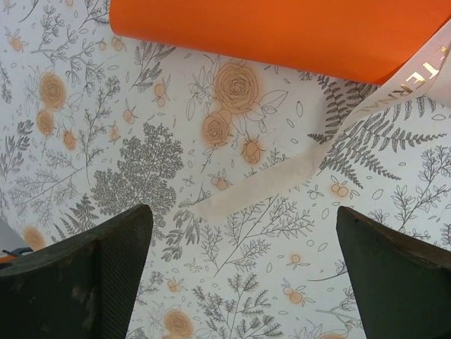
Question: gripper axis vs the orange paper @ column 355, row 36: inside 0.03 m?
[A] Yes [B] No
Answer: B

